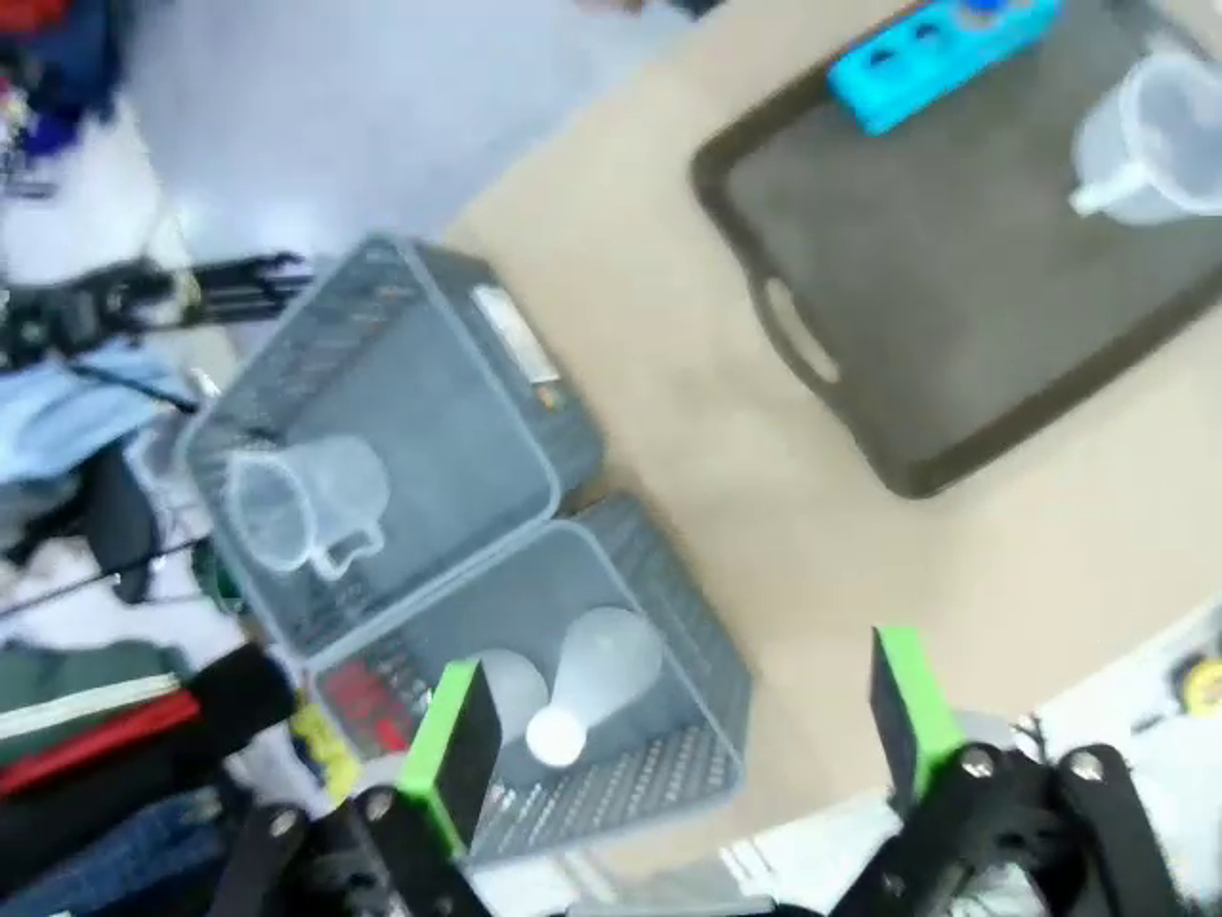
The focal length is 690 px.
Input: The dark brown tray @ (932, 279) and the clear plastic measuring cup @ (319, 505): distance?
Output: ~0.482 m
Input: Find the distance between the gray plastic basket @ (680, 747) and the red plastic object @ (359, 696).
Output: ~0.282 m
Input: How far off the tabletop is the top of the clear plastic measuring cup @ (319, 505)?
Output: ~0.117 m
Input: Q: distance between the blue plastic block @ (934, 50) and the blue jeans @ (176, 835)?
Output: ~1.570 m
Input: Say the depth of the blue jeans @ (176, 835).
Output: ~1.010 m
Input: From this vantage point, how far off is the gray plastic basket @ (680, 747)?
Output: ~0.534 m
